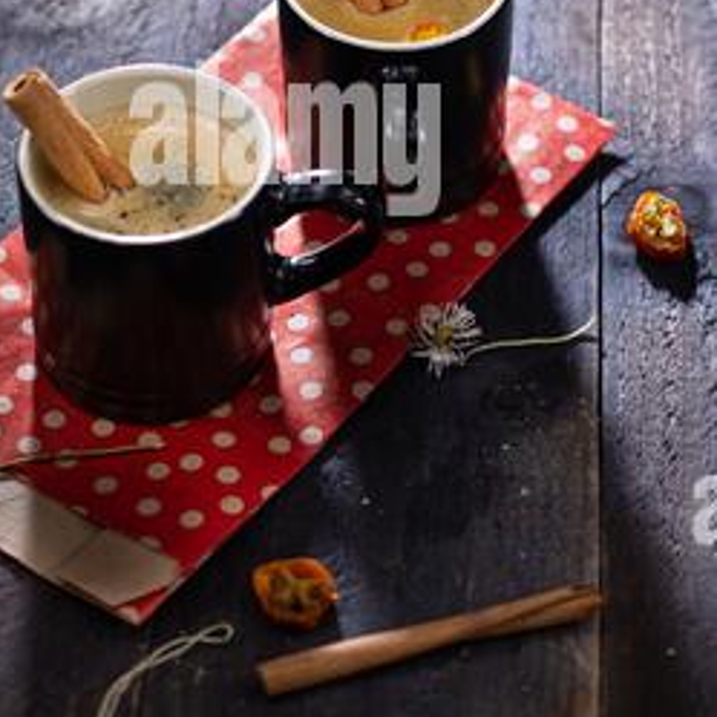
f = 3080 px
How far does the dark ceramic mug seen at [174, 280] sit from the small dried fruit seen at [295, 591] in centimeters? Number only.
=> 10.0
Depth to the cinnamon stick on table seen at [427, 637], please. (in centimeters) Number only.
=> 91.2
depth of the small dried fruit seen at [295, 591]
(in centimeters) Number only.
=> 91.6
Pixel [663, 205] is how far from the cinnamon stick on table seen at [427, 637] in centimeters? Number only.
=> 19.4
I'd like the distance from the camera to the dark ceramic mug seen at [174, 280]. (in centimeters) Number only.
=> 92.7
